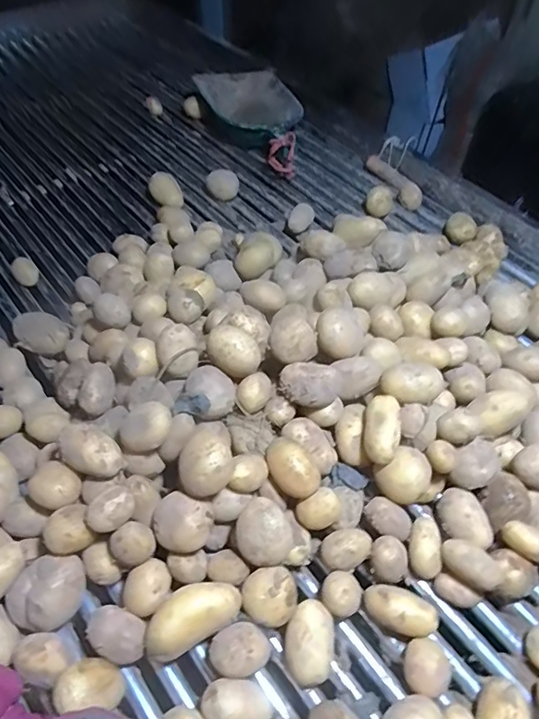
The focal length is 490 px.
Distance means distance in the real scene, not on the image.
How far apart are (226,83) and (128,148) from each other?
0.254 metres

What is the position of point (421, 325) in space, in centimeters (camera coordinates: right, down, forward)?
(19.5, -4.3, 64.6)

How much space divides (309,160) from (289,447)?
707 mm

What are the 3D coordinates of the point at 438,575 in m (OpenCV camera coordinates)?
(0.169, 0.217, 0.483)

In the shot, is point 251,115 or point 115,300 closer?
point 115,300

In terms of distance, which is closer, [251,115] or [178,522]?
[178,522]

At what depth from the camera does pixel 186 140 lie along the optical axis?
105.3 cm

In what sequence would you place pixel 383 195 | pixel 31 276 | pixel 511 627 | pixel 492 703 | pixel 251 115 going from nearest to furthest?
pixel 492 703 → pixel 511 627 → pixel 31 276 → pixel 383 195 → pixel 251 115

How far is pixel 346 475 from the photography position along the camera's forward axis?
0.522 metres

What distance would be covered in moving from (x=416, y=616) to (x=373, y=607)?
39 mm

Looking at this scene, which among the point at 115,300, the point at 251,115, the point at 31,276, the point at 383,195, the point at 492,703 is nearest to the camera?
the point at 492,703

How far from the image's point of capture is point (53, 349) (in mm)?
629

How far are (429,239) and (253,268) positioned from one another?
0.941ft

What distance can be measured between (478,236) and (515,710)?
65.4 centimetres

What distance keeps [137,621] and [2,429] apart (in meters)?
0.259

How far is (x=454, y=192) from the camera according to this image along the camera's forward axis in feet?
2.835

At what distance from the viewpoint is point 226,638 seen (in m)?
0.419

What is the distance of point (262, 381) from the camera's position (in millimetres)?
516

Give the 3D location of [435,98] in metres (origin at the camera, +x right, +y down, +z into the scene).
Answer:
(0.699, -1.098, 2.196)

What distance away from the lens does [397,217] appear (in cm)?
88.9

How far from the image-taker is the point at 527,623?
47.5cm

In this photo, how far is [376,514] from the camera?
50.1cm

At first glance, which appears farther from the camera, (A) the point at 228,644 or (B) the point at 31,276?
(B) the point at 31,276
